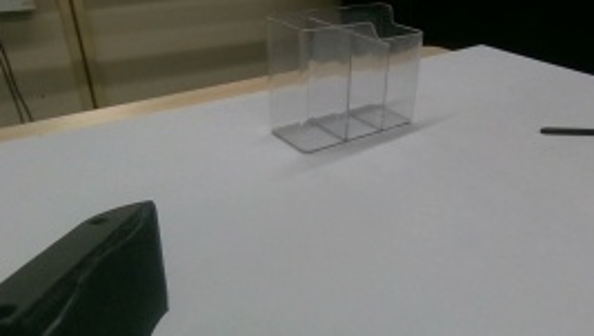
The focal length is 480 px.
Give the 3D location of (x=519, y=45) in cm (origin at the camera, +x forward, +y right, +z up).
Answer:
(115.5, 55.1, 30.3)

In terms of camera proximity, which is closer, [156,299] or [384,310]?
[156,299]

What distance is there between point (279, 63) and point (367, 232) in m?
0.17

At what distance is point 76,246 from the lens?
0.07 m

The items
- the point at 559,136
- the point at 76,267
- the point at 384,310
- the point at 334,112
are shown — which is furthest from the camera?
the point at 559,136

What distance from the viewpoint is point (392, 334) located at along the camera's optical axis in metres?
0.23

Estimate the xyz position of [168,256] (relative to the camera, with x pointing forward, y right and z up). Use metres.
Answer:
(0.282, -0.073, -0.051)

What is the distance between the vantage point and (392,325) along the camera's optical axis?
231 millimetres

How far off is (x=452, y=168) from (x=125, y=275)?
13.06 inches

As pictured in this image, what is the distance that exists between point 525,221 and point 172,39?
143.5 cm

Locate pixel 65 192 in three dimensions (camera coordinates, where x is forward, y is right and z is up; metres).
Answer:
(0.348, -0.159, -0.017)

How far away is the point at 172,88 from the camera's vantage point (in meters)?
1.62

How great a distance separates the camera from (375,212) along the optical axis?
32.0cm

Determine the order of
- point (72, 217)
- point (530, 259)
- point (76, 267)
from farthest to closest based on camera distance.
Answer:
point (72, 217) > point (530, 259) > point (76, 267)

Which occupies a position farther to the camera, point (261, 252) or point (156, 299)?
point (261, 252)

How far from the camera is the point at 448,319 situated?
23.2cm

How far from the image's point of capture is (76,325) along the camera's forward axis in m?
0.07

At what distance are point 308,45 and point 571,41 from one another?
0.92 m

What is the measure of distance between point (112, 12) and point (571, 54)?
4.004 feet

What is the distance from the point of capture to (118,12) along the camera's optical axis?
145.3 centimetres

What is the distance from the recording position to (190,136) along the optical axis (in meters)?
0.43

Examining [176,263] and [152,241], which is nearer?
[152,241]

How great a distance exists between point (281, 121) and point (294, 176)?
6.7 cm
